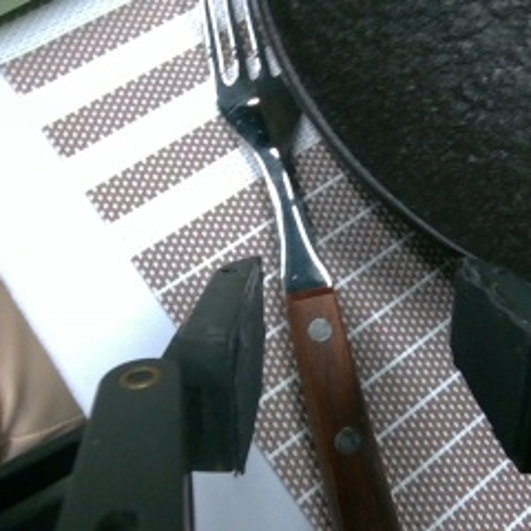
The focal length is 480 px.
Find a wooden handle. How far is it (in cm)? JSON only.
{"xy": [361, 509], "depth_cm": 11.1}
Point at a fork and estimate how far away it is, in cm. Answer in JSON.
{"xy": [257, 107], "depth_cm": 13.7}
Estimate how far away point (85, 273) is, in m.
0.125
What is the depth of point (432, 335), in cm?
13.2
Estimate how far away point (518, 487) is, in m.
0.126
